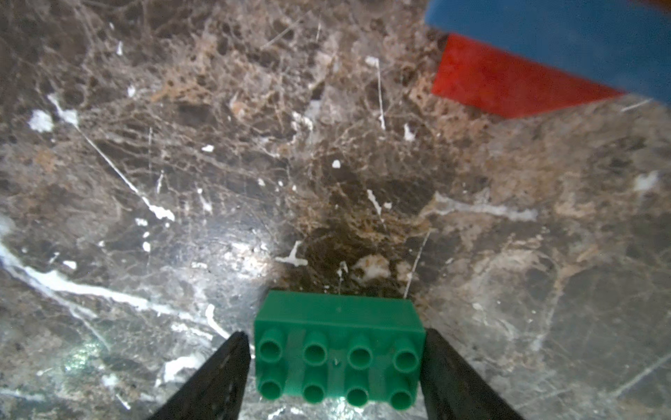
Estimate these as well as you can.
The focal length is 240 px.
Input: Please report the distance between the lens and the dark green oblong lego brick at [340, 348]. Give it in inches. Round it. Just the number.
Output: 3
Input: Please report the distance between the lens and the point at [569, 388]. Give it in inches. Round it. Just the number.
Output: 4
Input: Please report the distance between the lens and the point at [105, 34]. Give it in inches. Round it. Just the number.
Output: 3
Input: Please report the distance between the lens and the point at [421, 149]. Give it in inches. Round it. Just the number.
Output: 4
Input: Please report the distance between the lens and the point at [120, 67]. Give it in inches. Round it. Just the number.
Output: 4
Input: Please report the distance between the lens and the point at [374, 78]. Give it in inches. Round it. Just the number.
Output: 3
